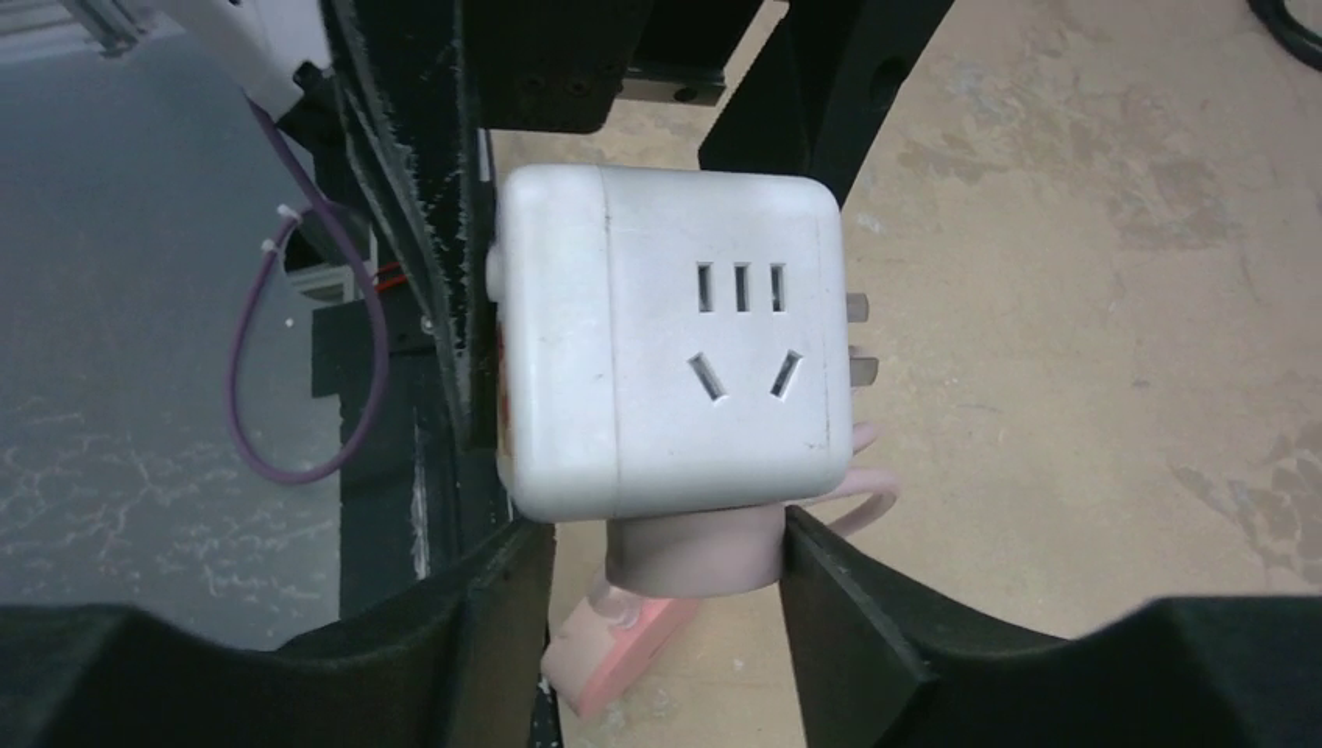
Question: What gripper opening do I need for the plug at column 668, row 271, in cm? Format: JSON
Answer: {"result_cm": 5.7}

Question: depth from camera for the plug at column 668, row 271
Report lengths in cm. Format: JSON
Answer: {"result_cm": 10.7}

